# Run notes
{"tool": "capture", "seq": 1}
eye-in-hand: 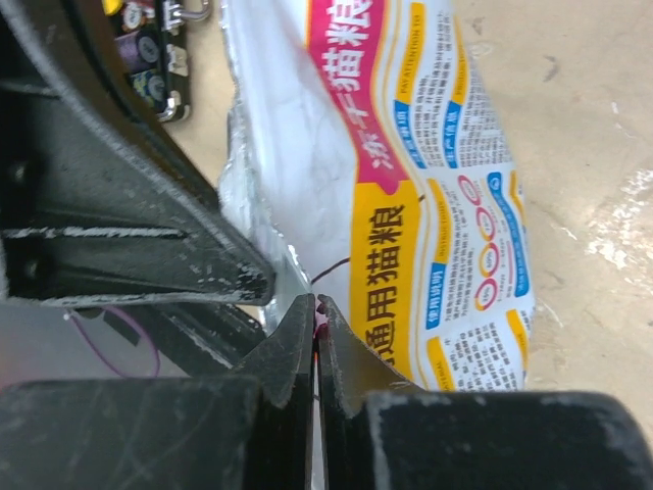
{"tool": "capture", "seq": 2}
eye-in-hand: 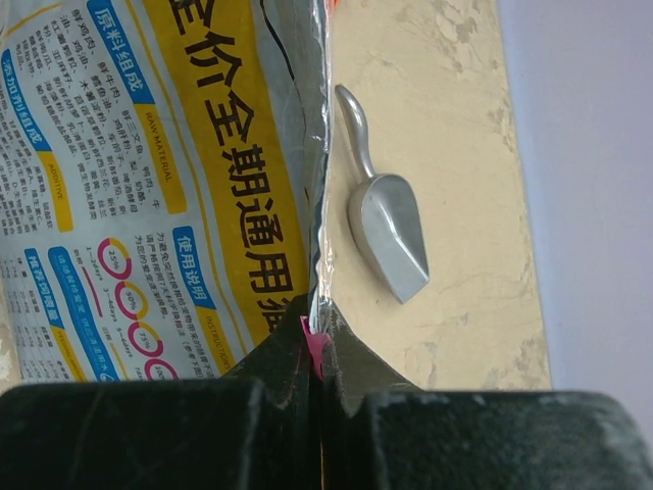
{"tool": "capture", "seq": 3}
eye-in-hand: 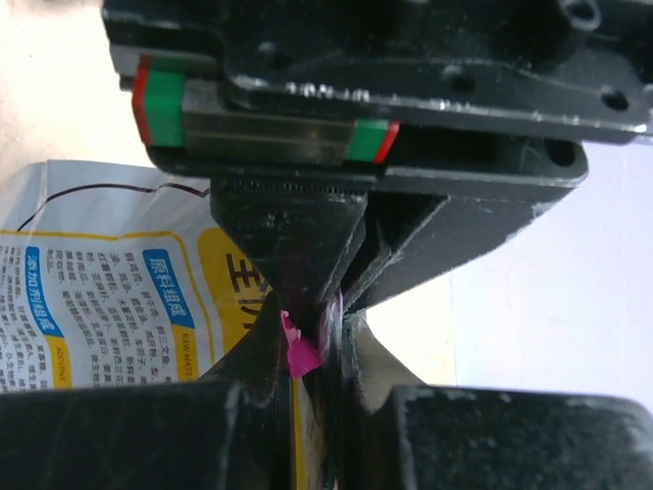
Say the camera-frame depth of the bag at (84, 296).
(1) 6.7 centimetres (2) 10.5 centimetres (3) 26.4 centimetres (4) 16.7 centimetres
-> (4) 16.7 centimetres
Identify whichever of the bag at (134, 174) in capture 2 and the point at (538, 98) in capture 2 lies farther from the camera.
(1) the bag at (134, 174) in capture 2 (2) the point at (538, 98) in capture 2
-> (2) the point at (538, 98) in capture 2
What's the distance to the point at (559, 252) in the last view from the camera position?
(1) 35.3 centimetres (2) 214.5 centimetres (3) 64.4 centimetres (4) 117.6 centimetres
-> (3) 64.4 centimetres
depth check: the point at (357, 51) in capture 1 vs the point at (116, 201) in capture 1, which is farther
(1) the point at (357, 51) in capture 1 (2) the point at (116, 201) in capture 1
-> (1) the point at (357, 51) in capture 1
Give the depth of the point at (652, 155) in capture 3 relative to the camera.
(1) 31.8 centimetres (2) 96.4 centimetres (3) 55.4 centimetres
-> (3) 55.4 centimetres
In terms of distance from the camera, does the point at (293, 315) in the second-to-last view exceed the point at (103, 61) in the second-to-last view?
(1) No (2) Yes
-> (1) No
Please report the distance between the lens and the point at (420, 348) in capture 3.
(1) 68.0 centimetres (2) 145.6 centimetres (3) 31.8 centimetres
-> (1) 68.0 centimetres
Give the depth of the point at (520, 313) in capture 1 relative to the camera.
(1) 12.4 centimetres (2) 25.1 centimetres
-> (2) 25.1 centimetres
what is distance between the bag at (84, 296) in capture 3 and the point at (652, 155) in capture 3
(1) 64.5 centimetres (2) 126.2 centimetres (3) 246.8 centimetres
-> (1) 64.5 centimetres
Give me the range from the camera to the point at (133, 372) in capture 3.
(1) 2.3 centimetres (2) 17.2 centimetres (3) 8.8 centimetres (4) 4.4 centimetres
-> (2) 17.2 centimetres
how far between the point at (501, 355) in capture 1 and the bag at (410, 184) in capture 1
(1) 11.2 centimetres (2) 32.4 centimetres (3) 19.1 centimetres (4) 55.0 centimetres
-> (1) 11.2 centimetres
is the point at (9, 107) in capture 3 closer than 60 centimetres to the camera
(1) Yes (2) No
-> (1) Yes
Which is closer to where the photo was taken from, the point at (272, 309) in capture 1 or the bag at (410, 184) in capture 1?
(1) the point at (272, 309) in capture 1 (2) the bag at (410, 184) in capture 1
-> (1) the point at (272, 309) in capture 1
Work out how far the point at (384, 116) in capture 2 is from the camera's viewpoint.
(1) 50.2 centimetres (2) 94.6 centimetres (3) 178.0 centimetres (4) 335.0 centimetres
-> (1) 50.2 centimetres
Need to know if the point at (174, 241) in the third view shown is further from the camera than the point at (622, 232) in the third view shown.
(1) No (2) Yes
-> (1) No
